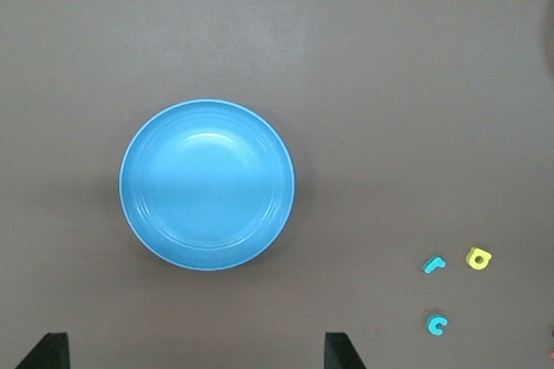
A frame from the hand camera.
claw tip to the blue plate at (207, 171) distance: 34.9 centimeters
